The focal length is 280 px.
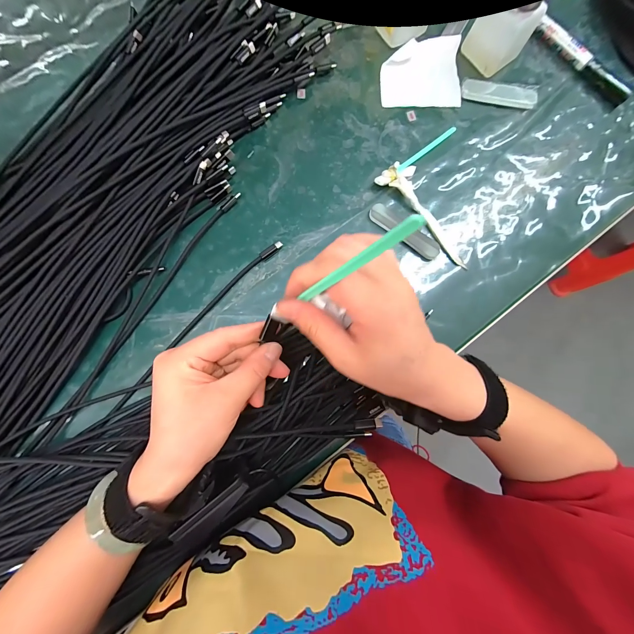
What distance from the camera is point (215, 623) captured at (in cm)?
16.4

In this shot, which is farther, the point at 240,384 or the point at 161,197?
the point at 161,197

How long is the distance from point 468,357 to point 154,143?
348mm

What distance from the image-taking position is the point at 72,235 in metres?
0.262

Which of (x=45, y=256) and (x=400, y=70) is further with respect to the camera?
(x=400, y=70)

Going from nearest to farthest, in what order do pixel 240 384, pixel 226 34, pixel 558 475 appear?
pixel 240 384, pixel 558 475, pixel 226 34

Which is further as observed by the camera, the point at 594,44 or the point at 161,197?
the point at 594,44

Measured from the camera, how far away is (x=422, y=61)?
1.095 feet

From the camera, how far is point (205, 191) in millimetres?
293

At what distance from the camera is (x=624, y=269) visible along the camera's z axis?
0.953m

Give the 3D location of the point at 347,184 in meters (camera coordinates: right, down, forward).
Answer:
(0.034, -0.148, 0.313)

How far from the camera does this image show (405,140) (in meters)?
0.322

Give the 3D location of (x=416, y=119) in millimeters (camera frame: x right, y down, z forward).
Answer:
(115, -230, 326)

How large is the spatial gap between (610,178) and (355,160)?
30.0 centimetres

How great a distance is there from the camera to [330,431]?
0.889 feet

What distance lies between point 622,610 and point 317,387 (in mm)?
210

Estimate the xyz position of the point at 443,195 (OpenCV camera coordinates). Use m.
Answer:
(0.146, -0.139, 0.322)

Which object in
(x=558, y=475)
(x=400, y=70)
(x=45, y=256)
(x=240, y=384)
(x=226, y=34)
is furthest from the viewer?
(x=400, y=70)

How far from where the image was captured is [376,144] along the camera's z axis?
320mm

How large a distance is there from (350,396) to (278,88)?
34.1 cm

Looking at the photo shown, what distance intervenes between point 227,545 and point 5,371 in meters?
0.258

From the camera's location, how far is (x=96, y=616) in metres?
0.206

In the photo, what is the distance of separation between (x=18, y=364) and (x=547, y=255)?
55.0 centimetres
